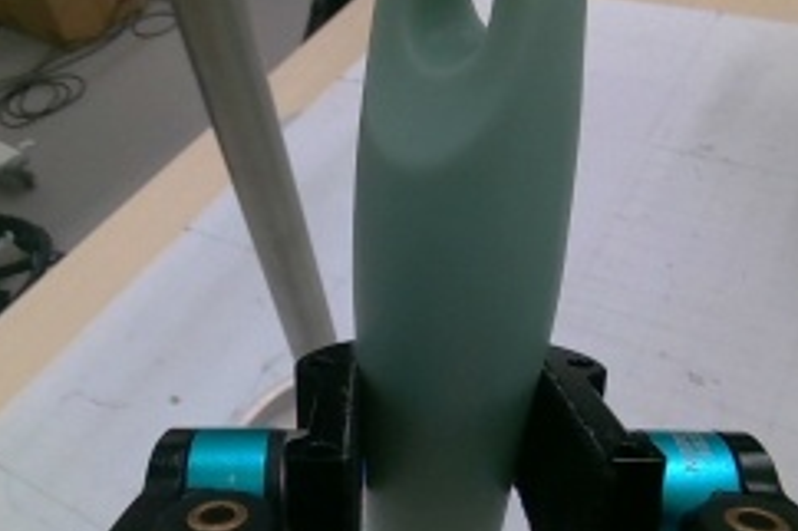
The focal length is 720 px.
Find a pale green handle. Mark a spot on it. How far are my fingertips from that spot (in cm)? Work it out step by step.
Where the fingertips would meet: at (437, 410), depth ≈ 11.2 cm
Pale green handle: at (473, 97), depth ≈ 7.4 cm
Ahead = object depth − fingertip depth = 7.4 − 11.2 = -3.8 cm
Right of the fingertips ≈ 0.0 cm
Down from the fingertips ≈ -3.5 cm
Total distance = √(ahead² + right² + down²) = √((-3.8)² + 0.0² + (-3.5)²) = 5.2 cm
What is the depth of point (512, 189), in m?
0.077
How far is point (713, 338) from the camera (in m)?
0.385
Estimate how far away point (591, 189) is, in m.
0.472
